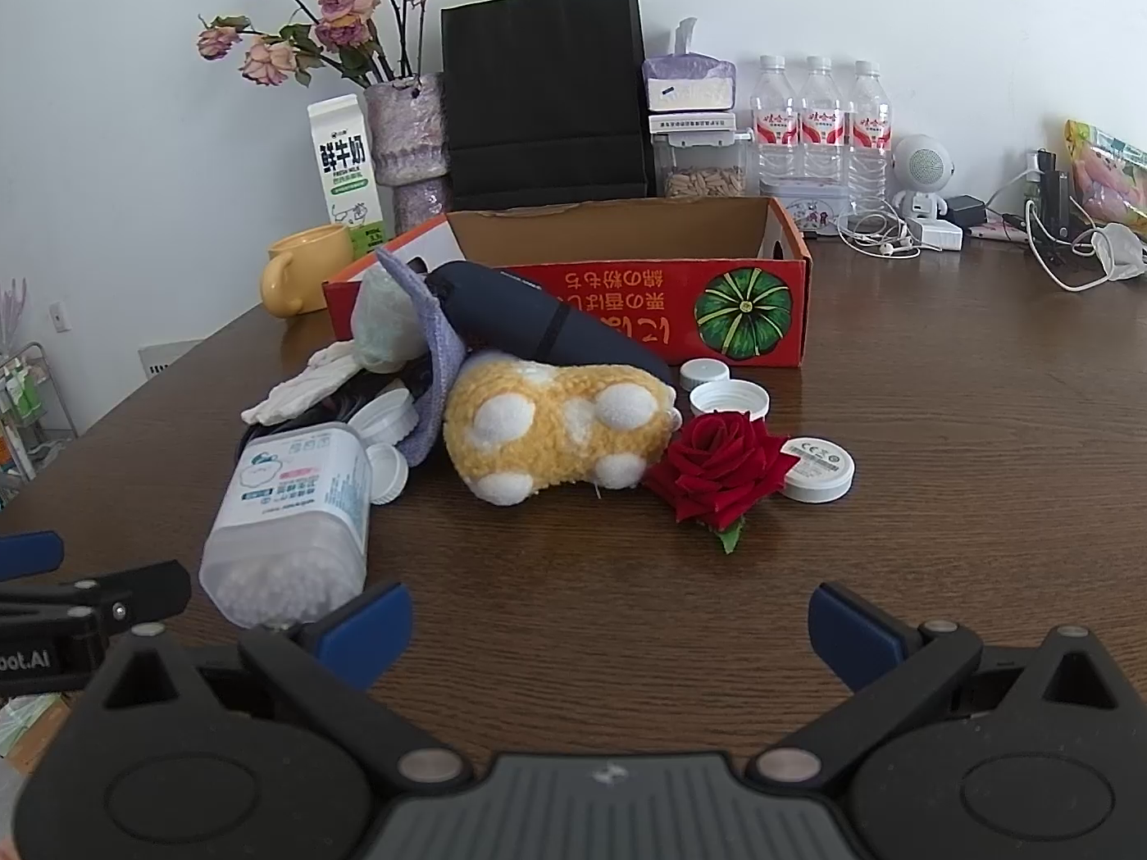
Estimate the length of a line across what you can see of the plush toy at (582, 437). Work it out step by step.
Real size ~ 9.6 cm
Opposite edges: (444, 422), (664, 447)
Size in pixels = sqrt((664 - 444)**2 + (447 - 422)**2) = 221 px
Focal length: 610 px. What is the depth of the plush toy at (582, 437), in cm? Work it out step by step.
Distance from the camera = focal length * real size / size in pixels = 610 * 9.6 / 221 = 26.5 cm
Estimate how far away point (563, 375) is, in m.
0.267
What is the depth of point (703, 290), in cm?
35.2
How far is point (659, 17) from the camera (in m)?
0.670
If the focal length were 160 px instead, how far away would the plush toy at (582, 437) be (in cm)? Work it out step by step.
Distance from the camera = focal length * real size / size in pixels = 160 * 9.6 / 221 = 7.0 cm
